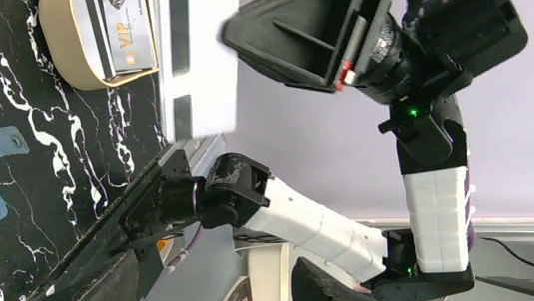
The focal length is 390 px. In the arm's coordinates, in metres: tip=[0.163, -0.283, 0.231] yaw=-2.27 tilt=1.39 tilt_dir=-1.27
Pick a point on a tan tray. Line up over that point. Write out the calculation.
Tan tray: at (58, 22)
Spot straight below the gripper: left of the image
Offset right in the image ~ 0.113 m
Offset up in the image ~ 0.201 m
Image right, in the arm's axes = (cos(yaw), sin(yaw)) = (cos(-2.27), sin(-2.27)) = (-0.644, -0.765)
Image up, in the arm's axes = (-sin(yaw), cos(yaw)) = (0.765, -0.644)
Move = offset right * image right + offset up * image up = 0.113 * (-0.644, -0.765) + 0.201 * (0.765, -0.644) = (0.081, -0.216) m
Goal = tip + move = (0.163, -0.283) + (0.081, -0.216) = (0.244, -0.499) m
Distance to move = sqrt(0.081**2 + (-0.216)**2) = 0.231 m
Lined up to begin with (within 0.02 m)? 0.231 >= 0.02, so no
